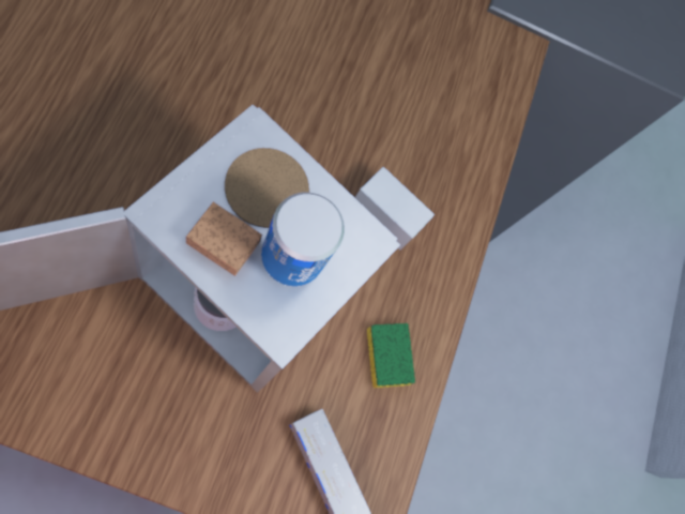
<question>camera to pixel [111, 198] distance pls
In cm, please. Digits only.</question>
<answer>103.1</answer>
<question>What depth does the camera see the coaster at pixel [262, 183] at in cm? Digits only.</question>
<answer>80.9</answer>
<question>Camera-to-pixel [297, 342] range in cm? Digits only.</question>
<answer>76.8</answer>
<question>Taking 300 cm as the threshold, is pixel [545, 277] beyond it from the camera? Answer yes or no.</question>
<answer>no</answer>
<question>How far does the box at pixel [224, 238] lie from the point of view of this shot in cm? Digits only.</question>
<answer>75.6</answer>
